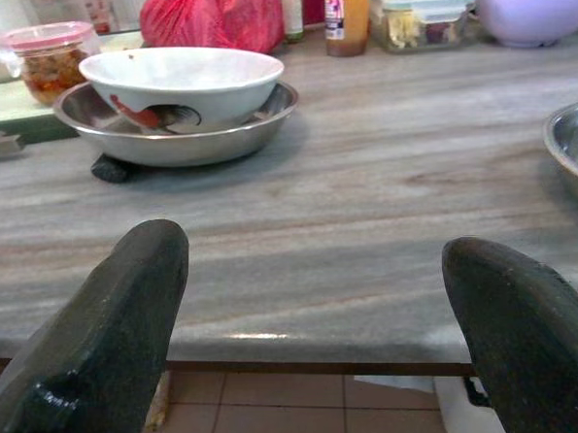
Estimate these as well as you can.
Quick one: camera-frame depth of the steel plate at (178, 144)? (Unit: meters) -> About 0.259m.
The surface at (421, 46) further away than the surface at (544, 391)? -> Yes.
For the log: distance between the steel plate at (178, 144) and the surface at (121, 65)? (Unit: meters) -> About 0.127m.
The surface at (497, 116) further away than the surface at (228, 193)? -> Yes.
